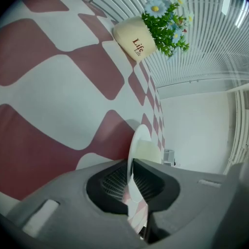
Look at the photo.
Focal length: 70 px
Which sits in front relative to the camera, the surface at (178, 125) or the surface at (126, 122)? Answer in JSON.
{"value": "surface at (126, 122)"}

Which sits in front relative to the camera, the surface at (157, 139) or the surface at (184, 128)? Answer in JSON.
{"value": "surface at (157, 139)"}

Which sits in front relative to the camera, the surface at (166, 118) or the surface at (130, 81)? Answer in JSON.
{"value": "surface at (130, 81)"}

